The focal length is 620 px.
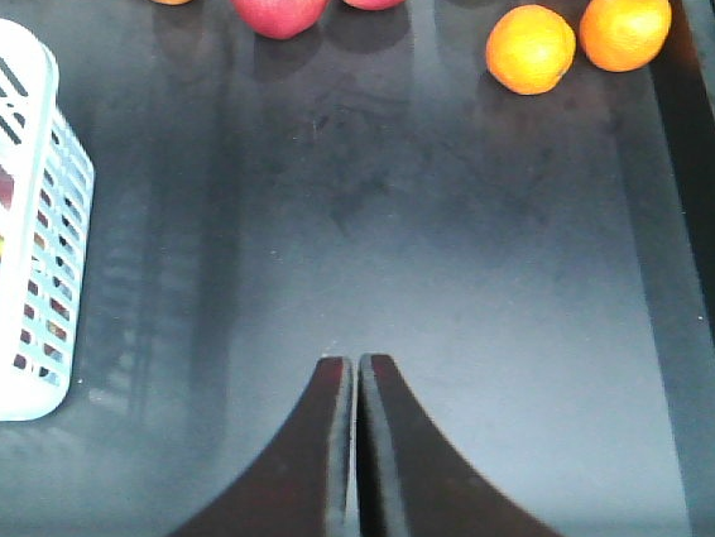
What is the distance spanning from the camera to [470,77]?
58.0 centimetres

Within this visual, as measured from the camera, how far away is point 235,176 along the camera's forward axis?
54.7 centimetres

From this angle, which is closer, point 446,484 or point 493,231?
point 446,484

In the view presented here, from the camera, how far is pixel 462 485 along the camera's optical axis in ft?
0.249

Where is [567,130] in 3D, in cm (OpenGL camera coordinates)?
(18.7, 12.3, -55.8)

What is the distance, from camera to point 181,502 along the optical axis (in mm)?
456

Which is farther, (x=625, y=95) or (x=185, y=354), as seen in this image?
(x=625, y=95)

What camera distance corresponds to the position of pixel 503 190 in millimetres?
540

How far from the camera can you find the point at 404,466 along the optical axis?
0.080 metres

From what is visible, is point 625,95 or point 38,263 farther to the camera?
point 625,95

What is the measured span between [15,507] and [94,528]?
0.194 feet

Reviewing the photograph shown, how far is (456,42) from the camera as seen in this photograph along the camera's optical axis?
0.595m

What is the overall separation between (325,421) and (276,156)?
0.483m

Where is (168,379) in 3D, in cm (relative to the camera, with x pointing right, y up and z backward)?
(-14.5, -8.5, -48.5)

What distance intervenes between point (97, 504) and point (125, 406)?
0.226 ft

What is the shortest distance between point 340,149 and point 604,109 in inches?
9.46

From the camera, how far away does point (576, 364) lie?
1.603 ft

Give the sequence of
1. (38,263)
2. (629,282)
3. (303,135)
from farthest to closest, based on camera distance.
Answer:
(303,135) → (629,282) → (38,263)

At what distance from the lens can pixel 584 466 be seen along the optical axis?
1.522ft

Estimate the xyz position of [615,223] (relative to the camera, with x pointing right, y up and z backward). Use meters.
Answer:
(0.215, 0.038, -0.528)

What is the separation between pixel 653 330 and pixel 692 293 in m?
0.046

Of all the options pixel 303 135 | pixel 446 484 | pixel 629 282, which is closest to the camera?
pixel 446 484

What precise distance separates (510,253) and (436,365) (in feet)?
0.374
